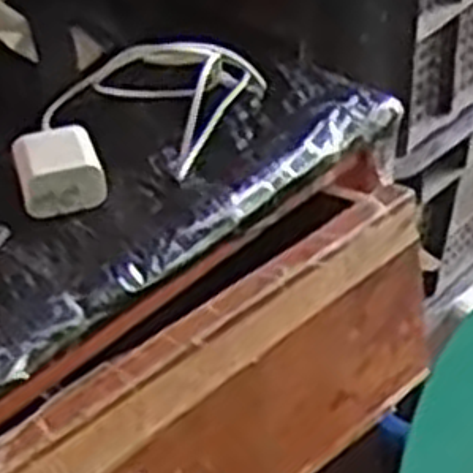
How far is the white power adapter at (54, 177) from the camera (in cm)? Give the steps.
Endpoints: (50, 128), (70, 214)
Real span ≈ 4.8 cm
Apparent span = √((70 - 50)² + (214 - 128)²) = 88 px
Focal length ≈ 1150 px
Depth = focal length × real span / apparent span = 1150 × 4.8 / 88 = 62.7 cm
